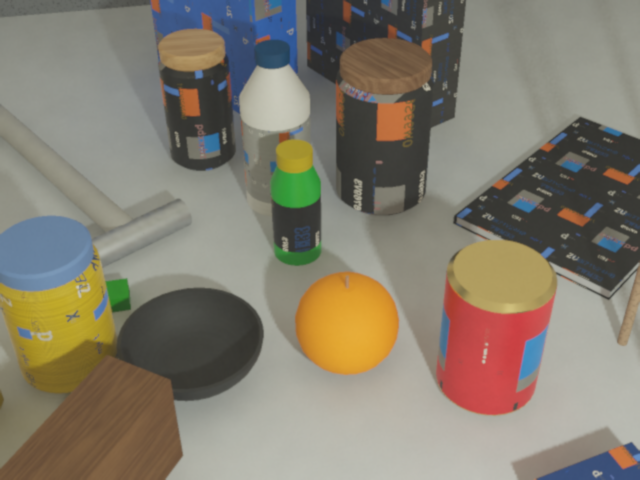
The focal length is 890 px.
<question>Which sits further from the lens, the spot at pixel <205, 349> or the book seen at <570, 206>?
[a] the spot at pixel <205, 349>
[b] the book seen at <570, 206></question>
<answer>[b] the book seen at <570, 206></answer>
<question>Ranking the spot at pixel <175, 4> and the bottle seen at <270, 118> by distance from the camera, which comes out farther?
[a] the spot at pixel <175, 4>
[b] the bottle seen at <270, 118></question>
<answer>[a] the spot at pixel <175, 4></answer>
<question>In the actual world, the book seen at <570, 206> is how far from the spot at pixel <205, 349>?
[a] 71 centimeters
[b] 36 centimeters</question>
<answer>[b] 36 centimeters</answer>
<question>Quick one: depth of the bowl seen at <194, 340>?
[a] 23 centimeters
[b] 70 centimeters
[c] 40 centimeters</question>
<answer>[b] 70 centimeters</answer>
<question>quick check: the spot at pixel <478, 31> or the spot at pixel <518, 347> closer to cam?
[a] the spot at pixel <518, 347>
[b] the spot at pixel <478, 31></question>
<answer>[a] the spot at pixel <518, 347></answer>
<question>Tell me how far it is between the bottle seen at <270, 118> and the bowl seen at <194, 340>.
[a] 12 centimeters
[b] 35 centimeters
[c] 20 centimeters</question>
<answer>[c] 20 centimeters</answer>
<question>Depth difference? the spot at pixel <86, 4> vs. the spot at pixel <51, 379>.
[a] 54 centimeters
[b] 36 centimeters</question>
<answer>[a] 54 centimeters</answer>
<question>what depth is the spot at pixel <592, 202> at
[a] 55 centimeters
[b] 82 centimeters</question>
<answer>[b] 82 centimeters</answer>
